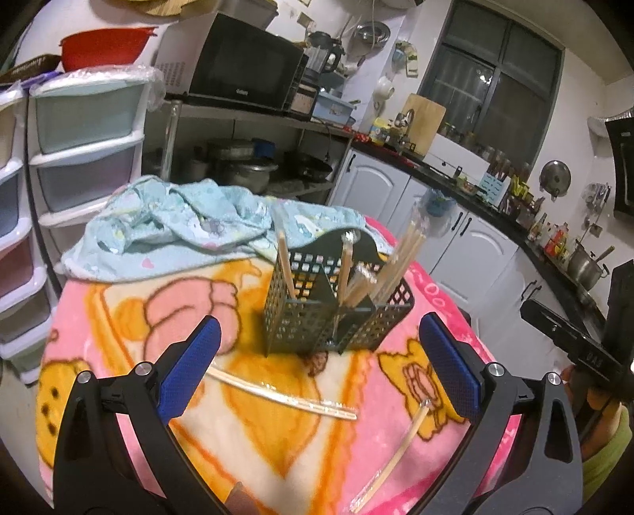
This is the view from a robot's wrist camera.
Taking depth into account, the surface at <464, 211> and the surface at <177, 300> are 56.9 inches apart.
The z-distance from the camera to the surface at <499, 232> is 45.4 inches.
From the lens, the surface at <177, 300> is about 11.9 inches away.
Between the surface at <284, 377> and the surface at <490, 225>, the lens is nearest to the surface at <284, 377>.
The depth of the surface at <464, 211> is 48.5 inches.
